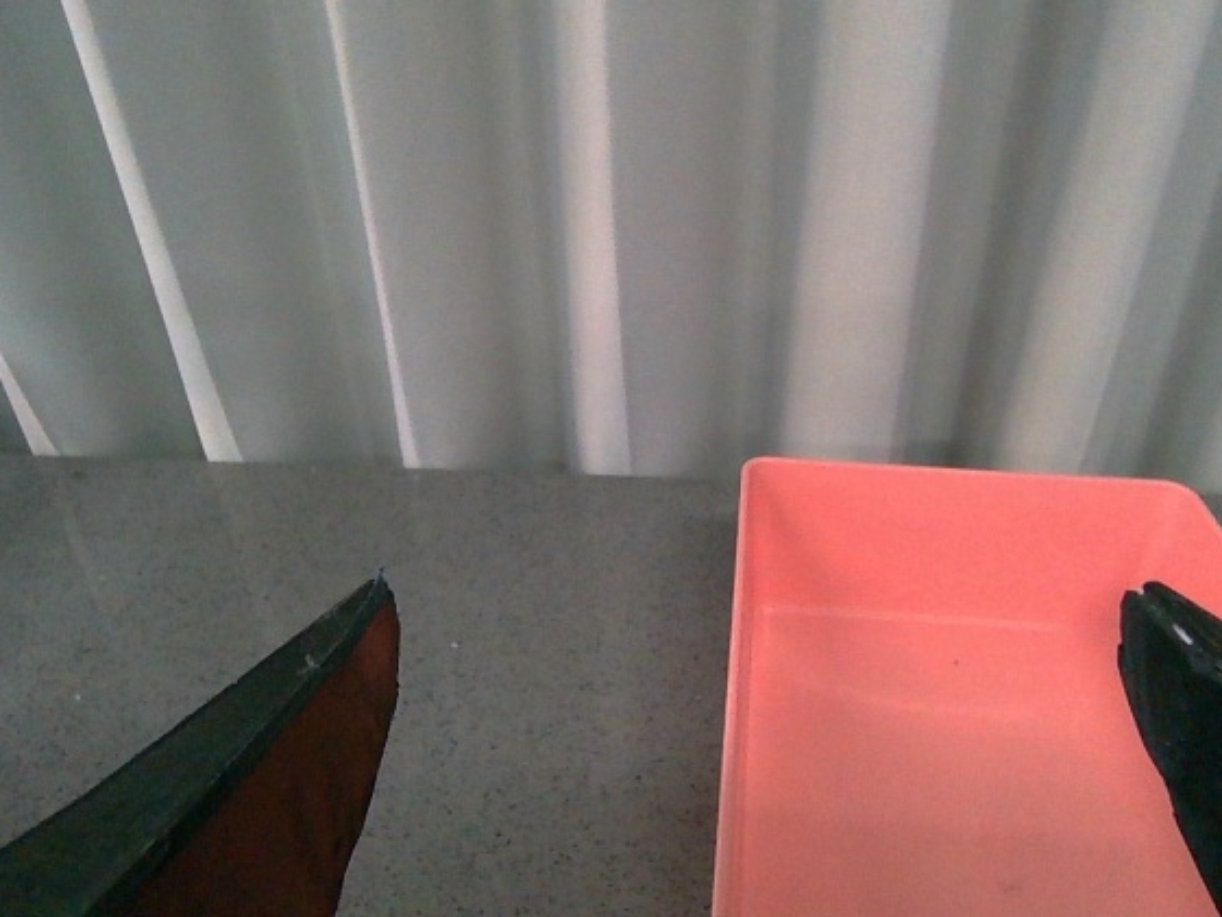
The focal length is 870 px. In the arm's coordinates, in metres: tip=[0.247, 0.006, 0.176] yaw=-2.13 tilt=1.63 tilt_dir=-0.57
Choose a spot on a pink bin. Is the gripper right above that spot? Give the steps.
Pink bin: pixel (937, 761)
Where the gripper would land: below the picture
Offset right in the picture ≈ 0.120 m
Offset up in the picture ≈ 0.232 m
Picture right, in the arm's axes = (cos(yaw), sin(yaw)) = (cos(-2.13), sin(-2.13)) = (-0.531, -0.848)
Picture up, in the arm's axes = (-sin(yaw), cos(yaw)) = (0.848, -0.531)
Move = offset right × picture right + offset up × picture up = 0.120 × (-0.531, -0.848) + 0.232 × (0.848, -0.531) = (0.133, -0.225) m
New position = tip + move = (0.247, 0.006) + (0.133, -0.225) = (0.380, -0.219) m
Distance to move = √(0.133² + (-0.225)²) = 0.261 m
Lined up (within 0.02 m)? 0.261 ≥ 0.02, so no
